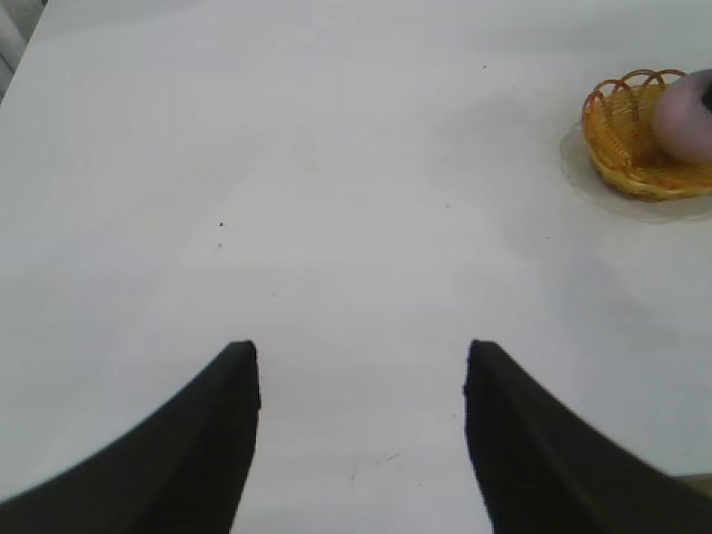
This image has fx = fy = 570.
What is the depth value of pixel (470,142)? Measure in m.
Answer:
About 0.479 meters
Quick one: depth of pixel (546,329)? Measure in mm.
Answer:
About 380 millimeters
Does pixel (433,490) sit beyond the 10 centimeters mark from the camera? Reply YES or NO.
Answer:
YES
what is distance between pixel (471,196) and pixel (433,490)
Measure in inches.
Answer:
About 8.6 inches
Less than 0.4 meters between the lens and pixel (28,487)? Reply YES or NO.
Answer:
YES
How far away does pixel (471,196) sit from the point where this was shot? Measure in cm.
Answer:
About 44.6 centimeters
